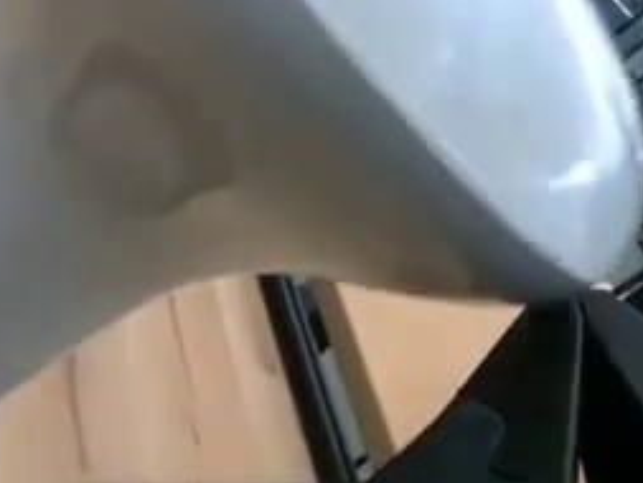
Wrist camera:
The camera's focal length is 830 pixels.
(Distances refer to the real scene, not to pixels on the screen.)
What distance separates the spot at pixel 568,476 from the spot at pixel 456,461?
0.8cm
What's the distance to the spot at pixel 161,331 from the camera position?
53.6cm
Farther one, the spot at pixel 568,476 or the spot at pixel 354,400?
The spot at pixel 354,400
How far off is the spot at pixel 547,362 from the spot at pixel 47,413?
39.4cm
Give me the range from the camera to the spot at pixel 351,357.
68.0cm
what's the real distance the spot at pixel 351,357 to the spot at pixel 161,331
19.2cm
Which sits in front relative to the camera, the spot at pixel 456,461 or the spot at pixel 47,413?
The spot at pixel 456,461
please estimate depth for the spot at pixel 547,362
7.9cm
